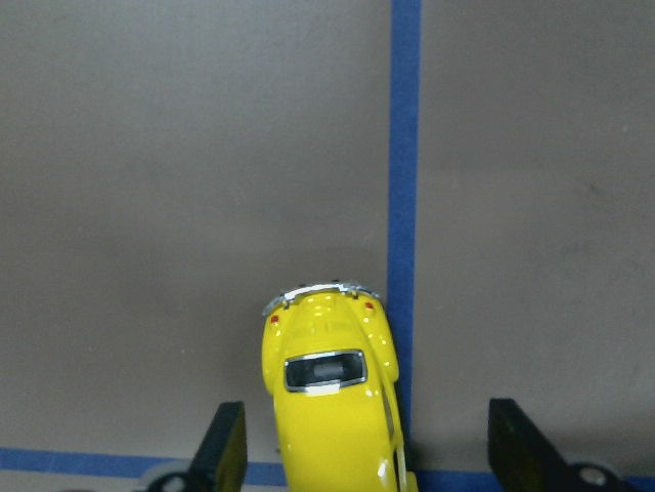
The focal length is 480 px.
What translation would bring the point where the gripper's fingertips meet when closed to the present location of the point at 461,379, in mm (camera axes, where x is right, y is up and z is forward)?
(38, 7, 20)

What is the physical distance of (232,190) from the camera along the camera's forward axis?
0.574 ft

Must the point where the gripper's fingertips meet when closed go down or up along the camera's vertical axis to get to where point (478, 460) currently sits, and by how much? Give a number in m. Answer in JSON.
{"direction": "down", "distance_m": 0.025}

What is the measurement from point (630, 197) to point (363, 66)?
10.4 cm

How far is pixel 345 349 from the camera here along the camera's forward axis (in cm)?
15.4

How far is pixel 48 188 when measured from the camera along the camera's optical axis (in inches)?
7.06

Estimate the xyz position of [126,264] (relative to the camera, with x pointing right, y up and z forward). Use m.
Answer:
(-0.078, -0.007, 0.182)

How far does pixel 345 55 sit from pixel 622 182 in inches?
4.19

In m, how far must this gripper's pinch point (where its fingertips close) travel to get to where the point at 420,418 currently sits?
0.034

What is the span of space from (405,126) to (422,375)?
9.3cm

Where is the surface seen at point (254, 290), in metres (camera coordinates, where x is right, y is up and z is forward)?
(-0.029, -0.017, 0.180)

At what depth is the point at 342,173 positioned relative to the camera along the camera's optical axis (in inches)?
6.75

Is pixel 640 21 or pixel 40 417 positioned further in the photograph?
pixel 40 417

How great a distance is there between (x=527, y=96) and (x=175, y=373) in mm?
165

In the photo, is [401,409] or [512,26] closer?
[512,26]

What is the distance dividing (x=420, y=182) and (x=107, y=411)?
152mm

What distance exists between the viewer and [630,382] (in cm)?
17.5

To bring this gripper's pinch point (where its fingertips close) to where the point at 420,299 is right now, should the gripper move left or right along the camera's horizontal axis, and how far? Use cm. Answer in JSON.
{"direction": "right", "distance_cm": 2.2}

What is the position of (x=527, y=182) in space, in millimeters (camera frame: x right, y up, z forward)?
(70, 22, 168)

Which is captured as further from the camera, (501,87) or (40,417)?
(40,417)

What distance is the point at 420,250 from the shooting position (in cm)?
17.4

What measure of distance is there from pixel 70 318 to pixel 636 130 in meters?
0.219

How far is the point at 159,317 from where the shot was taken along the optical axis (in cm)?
18.4

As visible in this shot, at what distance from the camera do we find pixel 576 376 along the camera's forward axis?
17.6 cm

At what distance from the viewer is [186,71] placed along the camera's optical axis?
0.170 m
